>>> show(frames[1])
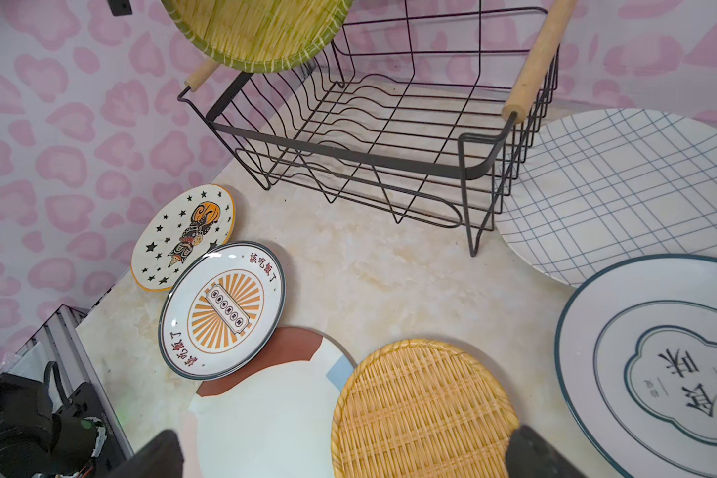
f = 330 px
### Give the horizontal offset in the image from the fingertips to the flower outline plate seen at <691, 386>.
That's 11.8 in right.

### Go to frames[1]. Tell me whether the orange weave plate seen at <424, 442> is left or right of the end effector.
Right!

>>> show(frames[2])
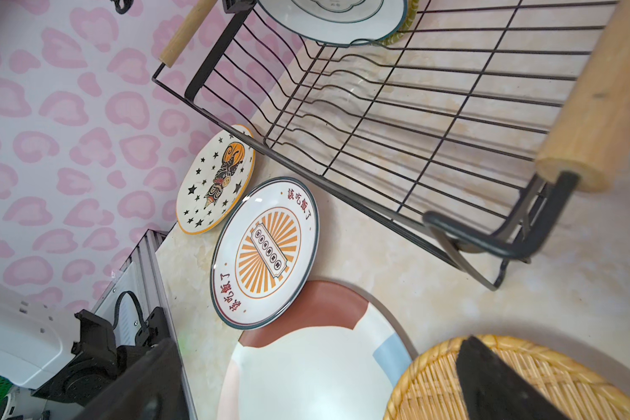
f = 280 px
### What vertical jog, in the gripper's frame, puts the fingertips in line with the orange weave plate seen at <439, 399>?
The orange weave plate seen at <439, 399> is 5.6 in down.

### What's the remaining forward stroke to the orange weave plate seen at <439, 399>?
2.6 in ahead.

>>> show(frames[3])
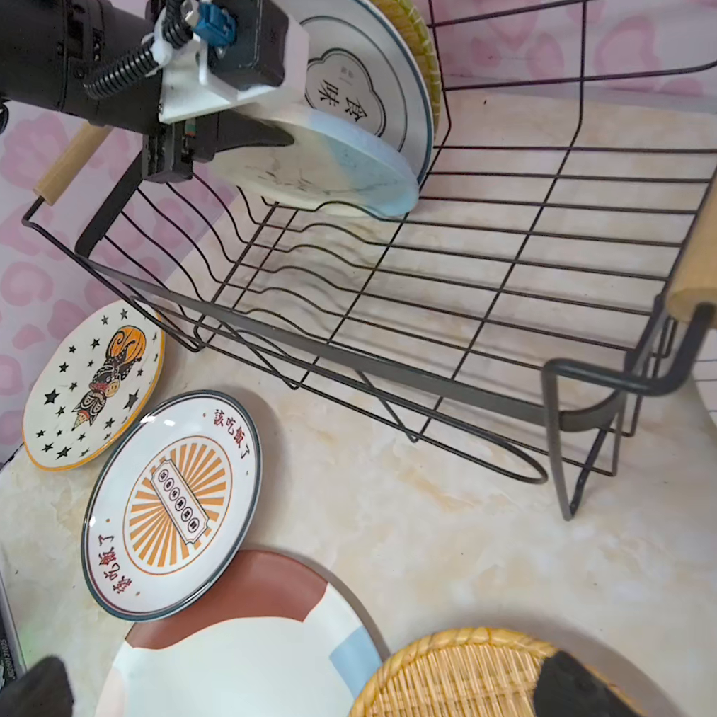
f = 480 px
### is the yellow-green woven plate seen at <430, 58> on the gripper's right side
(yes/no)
yes

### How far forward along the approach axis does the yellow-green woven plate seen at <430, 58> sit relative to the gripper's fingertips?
15.1 in forward.

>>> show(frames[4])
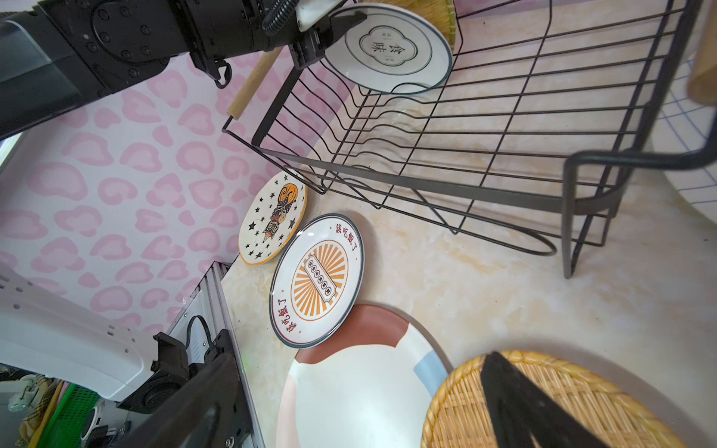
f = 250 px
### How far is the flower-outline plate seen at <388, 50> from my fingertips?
Roughly 15.6 in.

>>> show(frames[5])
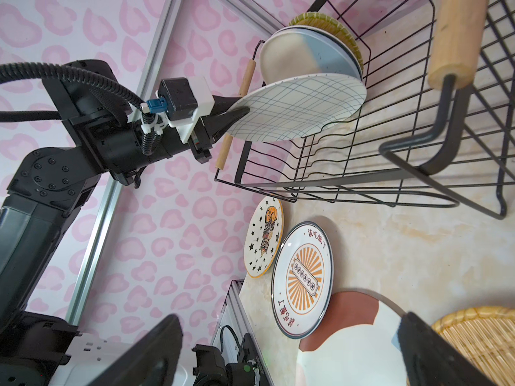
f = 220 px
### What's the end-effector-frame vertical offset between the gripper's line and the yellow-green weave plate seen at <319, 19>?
Move 6.7 in up.

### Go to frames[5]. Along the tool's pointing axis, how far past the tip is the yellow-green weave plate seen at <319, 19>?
15.3 in or so.

